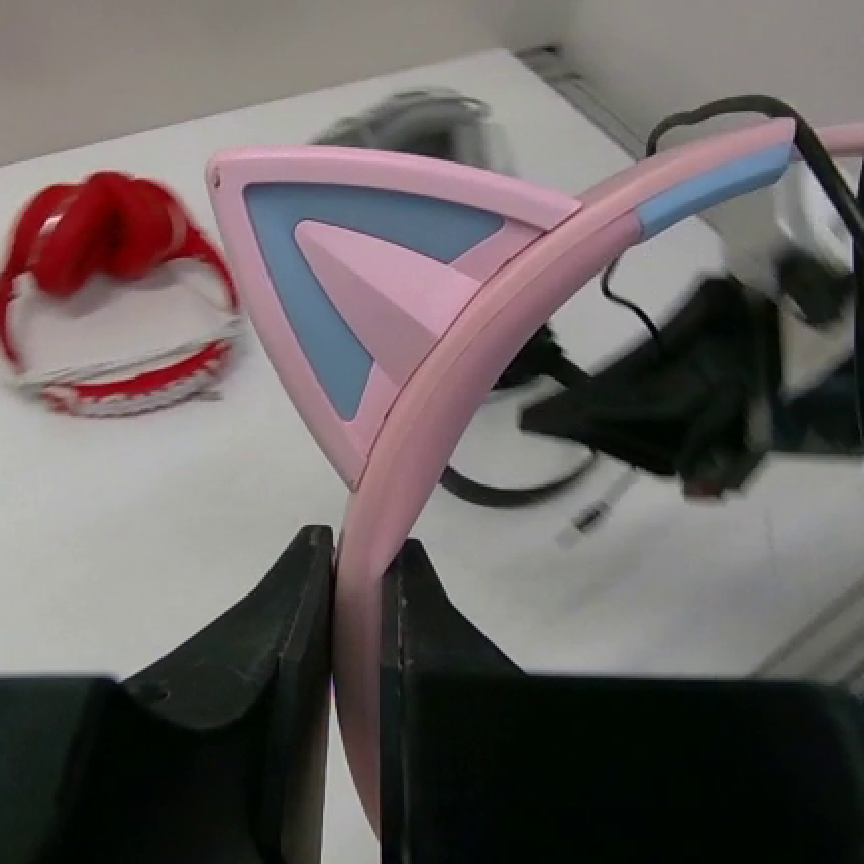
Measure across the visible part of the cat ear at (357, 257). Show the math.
True size ≈ 3.8 cm
Endpoints: (229, 154), (444, 328)
Size in the image = √((444 - 229)² + (328 - 154)²) = 277 px
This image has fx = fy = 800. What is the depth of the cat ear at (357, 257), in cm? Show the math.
Depth = focal length · true size / size in the image = 800 · 3.8 / 277 = 11.0 cm
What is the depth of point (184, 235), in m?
0.633
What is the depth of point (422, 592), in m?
0.108
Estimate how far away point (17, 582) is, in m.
0.497
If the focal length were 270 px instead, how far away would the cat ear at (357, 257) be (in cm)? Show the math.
Depth = focal length · true size / size in the image = 270 · 3.8 / 277 = 3.7 cm
